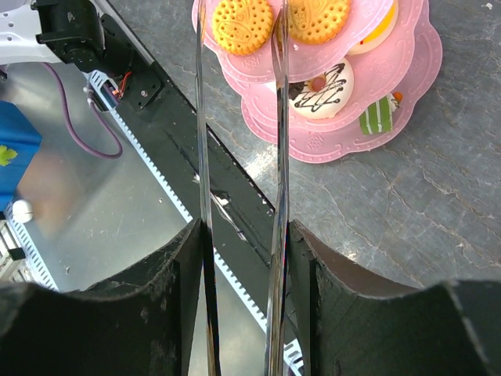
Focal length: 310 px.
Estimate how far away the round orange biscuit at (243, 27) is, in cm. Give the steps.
Actual span ~ 4.7 cm
Endpoints: (212, 27), (272, 27)
Apparent span = 272 - 212 = 60 px
Distance from the camera = focal length * actual span / apparent span = 310 * 4.7 / 60 = 24.3 cm
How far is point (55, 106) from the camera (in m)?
0.63
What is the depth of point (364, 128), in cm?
36.5
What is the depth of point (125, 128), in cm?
55.3
